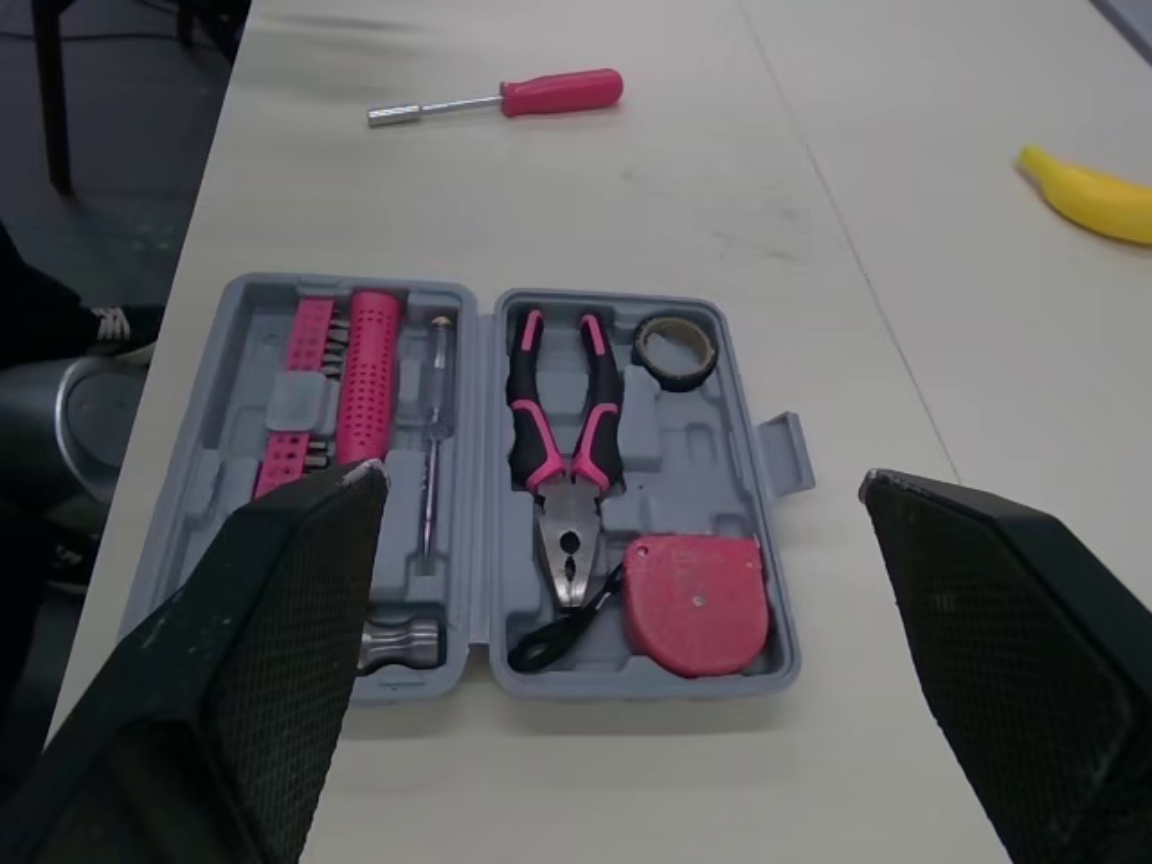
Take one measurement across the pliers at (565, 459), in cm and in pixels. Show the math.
Actual size ≈ 4.8 cm
Edge pixels: (510, 459), (620, 459)
Apparent size = 620 - 510 = 110 px
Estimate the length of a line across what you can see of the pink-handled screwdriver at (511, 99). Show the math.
Actual size ≈ 17.2 cm
Edge pixels: (367, 118), (621, 85)
Apparent size = √((621 - 367)² + (118 - 85)²) = 256 px
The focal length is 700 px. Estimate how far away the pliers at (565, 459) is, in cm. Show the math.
Distance from the camera = focal length · actual size / apparent size = 700 · 4.8 / 110 = 30.5 cm
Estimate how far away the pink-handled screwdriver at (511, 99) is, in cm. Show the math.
Distance from the camera = focal length · actual size / apparent size = 700 · 17.2 / 256 = 47.0 cm
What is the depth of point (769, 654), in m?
0.27
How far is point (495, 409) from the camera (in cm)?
31.2
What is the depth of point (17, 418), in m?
0.34
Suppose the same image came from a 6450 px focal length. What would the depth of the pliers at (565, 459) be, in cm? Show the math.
Distance from the camera = focal length · actual size / apparent size = 6450 · 4.8 / 110 = 281.5 cm
